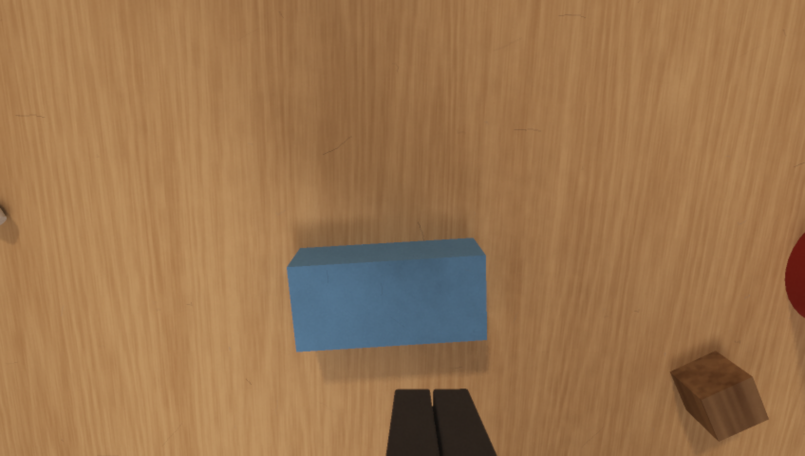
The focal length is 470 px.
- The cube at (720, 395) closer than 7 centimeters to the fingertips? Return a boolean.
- false
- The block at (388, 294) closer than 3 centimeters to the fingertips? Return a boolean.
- false
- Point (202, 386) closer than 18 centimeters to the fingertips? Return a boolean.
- true
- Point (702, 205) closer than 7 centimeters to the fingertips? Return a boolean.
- false
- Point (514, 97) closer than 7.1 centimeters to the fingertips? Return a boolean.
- false
